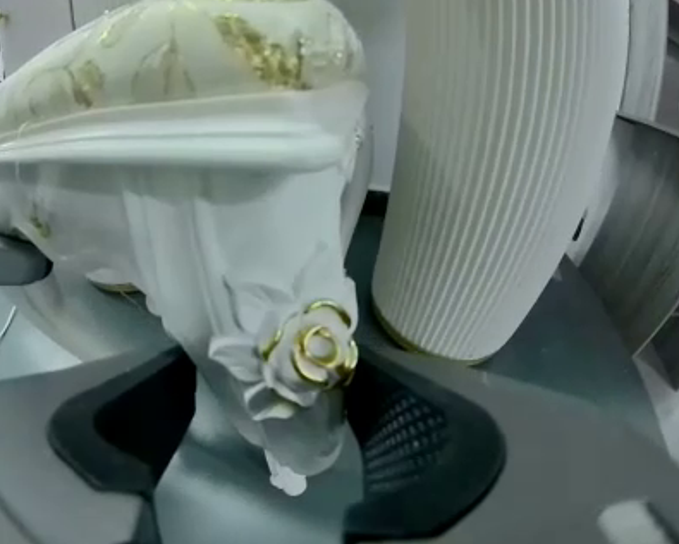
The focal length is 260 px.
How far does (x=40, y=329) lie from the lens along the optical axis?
1.099 ft

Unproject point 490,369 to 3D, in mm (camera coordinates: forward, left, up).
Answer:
(446, -268, -173)

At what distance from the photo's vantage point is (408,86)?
280 mm

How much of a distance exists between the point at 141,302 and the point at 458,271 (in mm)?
588

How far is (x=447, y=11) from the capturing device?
0.183 meters

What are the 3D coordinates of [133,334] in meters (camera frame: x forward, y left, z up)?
(0.404, 0.390, -0.143)

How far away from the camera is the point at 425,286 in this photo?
1.246ft

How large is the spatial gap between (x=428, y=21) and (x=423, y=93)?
8.3 cm

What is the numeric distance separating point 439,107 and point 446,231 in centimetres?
14.3

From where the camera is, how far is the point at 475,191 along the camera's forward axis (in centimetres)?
26.9

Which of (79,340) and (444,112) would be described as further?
(79,340)

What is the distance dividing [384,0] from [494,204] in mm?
595

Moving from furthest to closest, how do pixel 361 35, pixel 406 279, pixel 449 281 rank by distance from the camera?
pixel 361 35 → pixel 406 279 → pixel 449 281

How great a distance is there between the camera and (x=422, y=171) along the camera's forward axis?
30.4 centimetres

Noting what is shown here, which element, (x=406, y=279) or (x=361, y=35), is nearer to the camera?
(x=406, y=279)

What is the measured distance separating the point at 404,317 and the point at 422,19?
0.412m

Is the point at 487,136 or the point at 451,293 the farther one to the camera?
the point at 451,293

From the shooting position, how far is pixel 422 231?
0.345m

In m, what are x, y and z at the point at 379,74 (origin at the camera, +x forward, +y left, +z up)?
(0.563, -0.130, 0.496)

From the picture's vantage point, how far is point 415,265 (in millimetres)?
379

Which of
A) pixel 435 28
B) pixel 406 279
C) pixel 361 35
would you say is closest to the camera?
pixel 435 28

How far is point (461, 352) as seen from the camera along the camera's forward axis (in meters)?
0.416

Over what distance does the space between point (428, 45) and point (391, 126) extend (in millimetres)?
457
